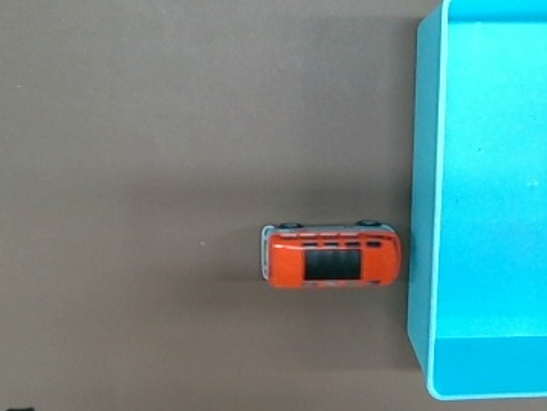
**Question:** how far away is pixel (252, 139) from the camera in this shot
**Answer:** 53.8 centimetres

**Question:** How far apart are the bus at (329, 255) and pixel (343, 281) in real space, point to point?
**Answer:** 2.7 centimetres

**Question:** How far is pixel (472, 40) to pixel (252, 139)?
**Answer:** 21.3 centimetres

